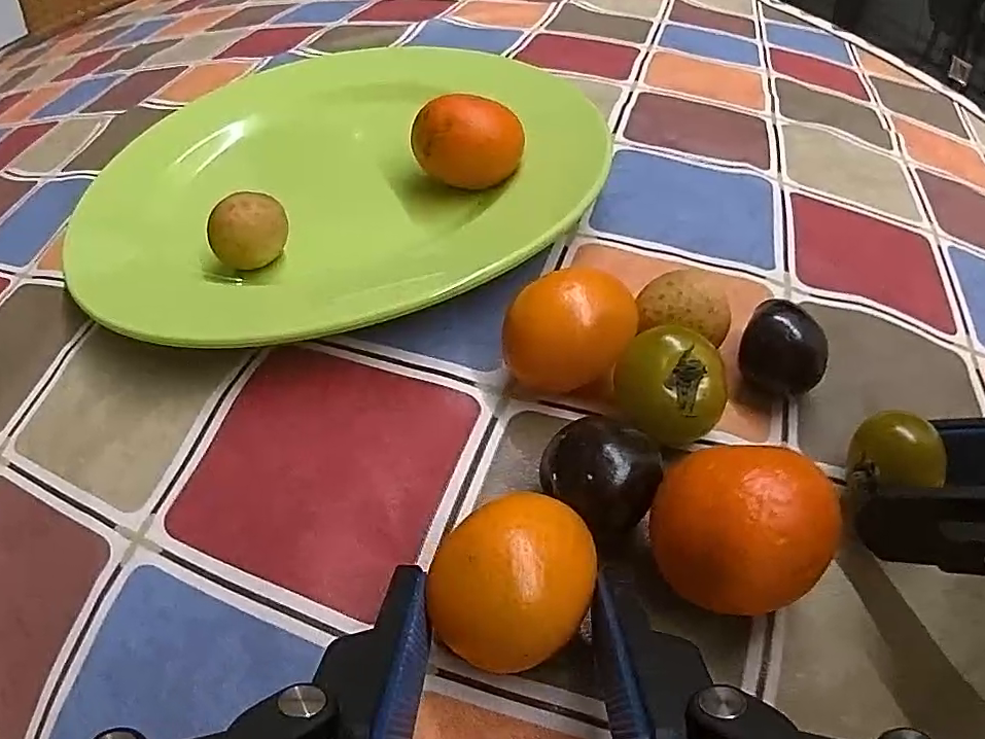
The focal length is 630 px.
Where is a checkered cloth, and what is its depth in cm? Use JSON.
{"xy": [5, 530], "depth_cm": 14.2}
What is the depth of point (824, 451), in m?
0.158
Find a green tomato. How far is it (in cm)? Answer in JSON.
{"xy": [669, 372], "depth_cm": 14.4}
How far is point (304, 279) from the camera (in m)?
0.192
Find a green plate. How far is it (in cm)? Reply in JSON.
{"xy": [383, 242], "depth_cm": 20.6}
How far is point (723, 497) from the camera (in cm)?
11.2
